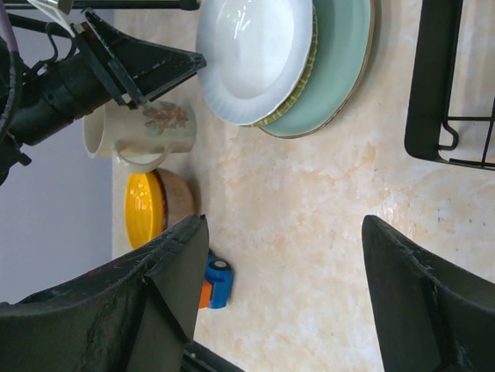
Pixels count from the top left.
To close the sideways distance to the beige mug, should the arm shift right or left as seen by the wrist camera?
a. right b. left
b.
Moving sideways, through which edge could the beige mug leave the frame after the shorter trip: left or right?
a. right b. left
b.
